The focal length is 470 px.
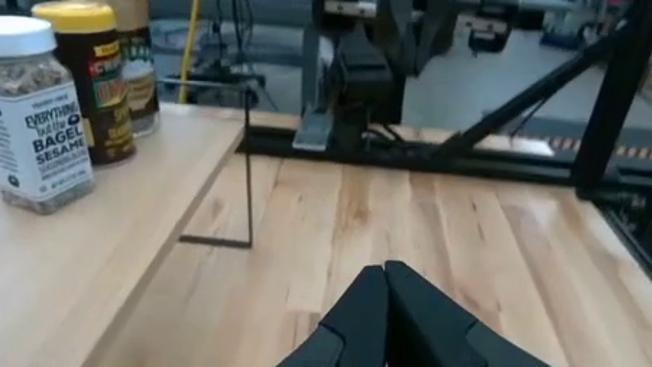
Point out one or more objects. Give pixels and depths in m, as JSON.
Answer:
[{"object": "white-lidded jar", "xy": [26, 114], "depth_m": 0.269}]

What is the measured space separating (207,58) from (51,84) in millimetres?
2688

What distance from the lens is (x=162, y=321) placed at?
414 millimetres

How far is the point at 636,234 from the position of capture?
0.730 m

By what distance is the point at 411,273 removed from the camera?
9.7 centimetres

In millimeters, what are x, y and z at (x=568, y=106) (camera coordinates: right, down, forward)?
(1844, -585, 3512)

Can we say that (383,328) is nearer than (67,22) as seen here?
Yes

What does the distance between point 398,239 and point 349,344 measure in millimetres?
489

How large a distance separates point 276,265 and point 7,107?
0.951 feet

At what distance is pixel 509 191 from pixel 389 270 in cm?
62.6

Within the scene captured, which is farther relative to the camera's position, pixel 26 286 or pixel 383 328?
pixel 26 286

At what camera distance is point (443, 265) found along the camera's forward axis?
50.9cm

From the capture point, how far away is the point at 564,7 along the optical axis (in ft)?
3.677

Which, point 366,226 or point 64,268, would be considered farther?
point 366,226

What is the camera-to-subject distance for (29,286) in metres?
0.238

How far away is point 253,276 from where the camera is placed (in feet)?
1.556

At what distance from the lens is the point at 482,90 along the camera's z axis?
344.2cm

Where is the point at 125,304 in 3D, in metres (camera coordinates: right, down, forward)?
(-0.100, 0.060, 0.233)
